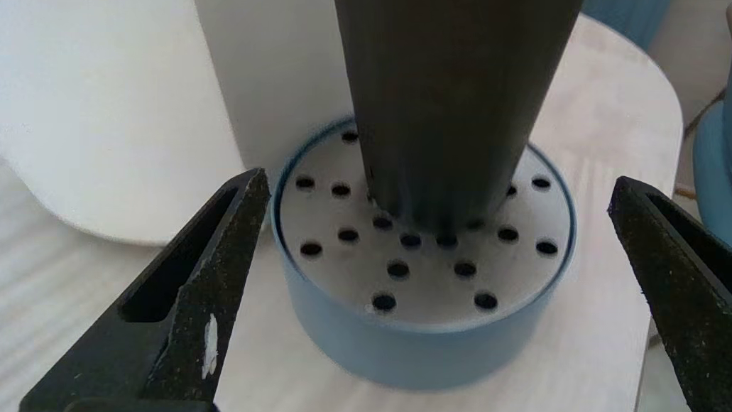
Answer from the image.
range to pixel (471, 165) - 14.4 cm
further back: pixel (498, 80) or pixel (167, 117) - Pixel (167, 117)
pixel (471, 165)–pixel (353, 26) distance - 5.5 cm
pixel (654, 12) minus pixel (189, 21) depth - 80.2 cm
